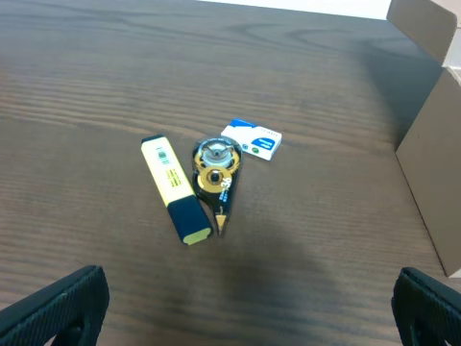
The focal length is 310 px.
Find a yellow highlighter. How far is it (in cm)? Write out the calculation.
Location: (189, 217)
Edges: (161, 195), (188, 181)
Size in the image = sqrt((188 - 161)**2 + (195 - 181)**2) = 30 px
Real size ~ 2.4 cm
Depth = focal length * real size / size in the image = 310 * 2.4 / 30 = 24.8 cm
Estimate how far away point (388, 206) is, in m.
0.277
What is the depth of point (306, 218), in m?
0.262
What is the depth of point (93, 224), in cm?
24.4
